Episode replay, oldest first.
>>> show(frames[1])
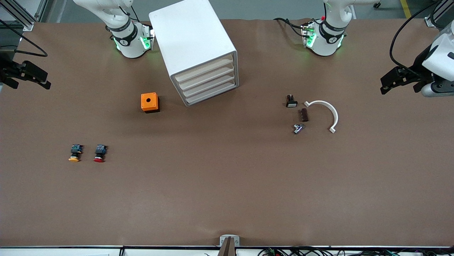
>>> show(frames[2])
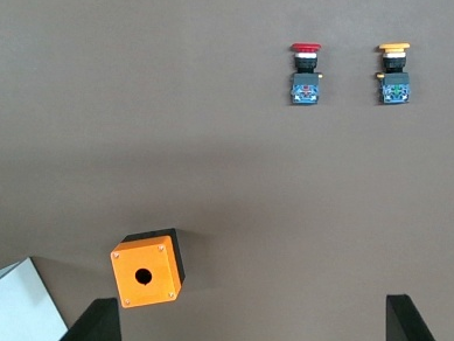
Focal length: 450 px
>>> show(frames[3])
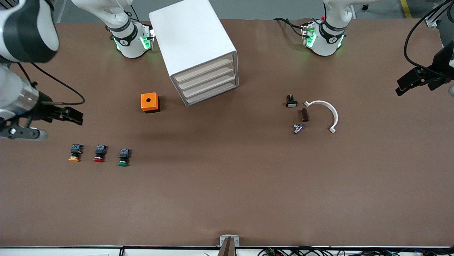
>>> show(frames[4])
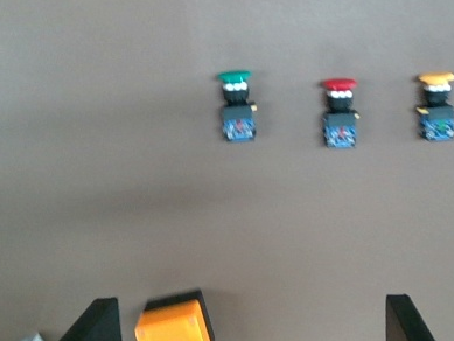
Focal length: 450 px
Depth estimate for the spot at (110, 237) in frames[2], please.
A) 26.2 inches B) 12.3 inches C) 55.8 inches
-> A) 26.2 inches
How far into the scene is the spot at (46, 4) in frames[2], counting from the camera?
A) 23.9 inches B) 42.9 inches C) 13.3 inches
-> A) 23.9 inches
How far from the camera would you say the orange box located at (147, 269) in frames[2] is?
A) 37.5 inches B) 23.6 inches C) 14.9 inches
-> B) 23.6 inches
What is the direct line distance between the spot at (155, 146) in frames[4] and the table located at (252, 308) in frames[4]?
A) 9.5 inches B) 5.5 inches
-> A) 9.5 inches
